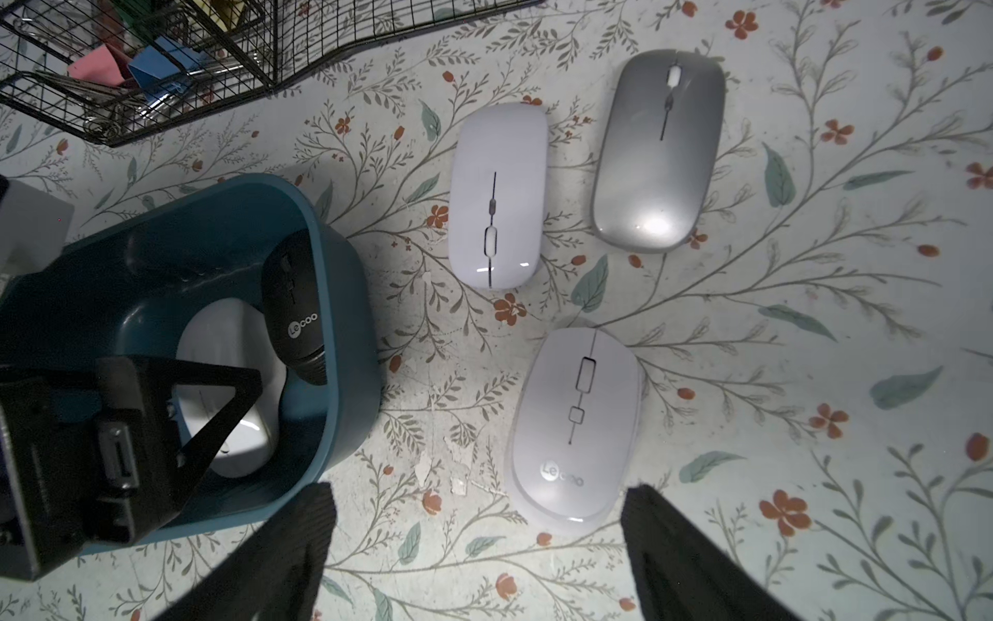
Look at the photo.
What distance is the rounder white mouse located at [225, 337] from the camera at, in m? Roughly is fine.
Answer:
0.23 meters
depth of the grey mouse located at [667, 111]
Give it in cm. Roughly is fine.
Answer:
19 centimeters
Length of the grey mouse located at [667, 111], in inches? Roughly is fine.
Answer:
4 inches
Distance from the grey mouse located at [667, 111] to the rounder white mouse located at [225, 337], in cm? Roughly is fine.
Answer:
29 centimeters
